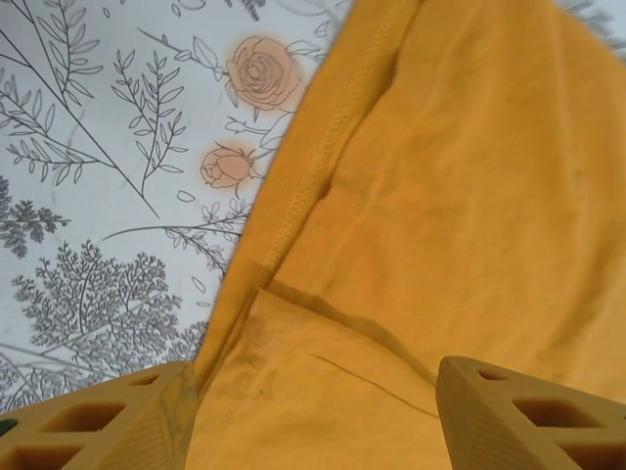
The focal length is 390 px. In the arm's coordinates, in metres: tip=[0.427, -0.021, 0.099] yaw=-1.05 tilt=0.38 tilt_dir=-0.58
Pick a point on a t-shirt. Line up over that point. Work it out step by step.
T-shirt: at (411, 215)
Going straight down, the gripper lands at: (252, 266)
Gap right in the image ≈ 0.080 m
Gap up in the image ≈ 0.015 m
Image right, in the arm's axes = (cos(yaw), sin(yaw)) = (cos(-1.05), sin(-1.05)) = (0.498, -0.867)
Image up, in the arm's axes = (-sin(yaw), cos(yaw)) = (0.867, 0.498)
Move = gap right × image right + gap up × image up = 0.080 × (0.498, -0.867) + 0.015 × (0.867, 0.498) = (0.053, -0.062) m
Target = tip + move = (0.427, -0.021) + (0.053, -0.062) = (0.480, -0.083) m
Distance to move = √(0.053² + (-0.062)²) = 0.082 m
Lined up before moving (within 0.02 m)? 0.082 ≥ 0.02, so no
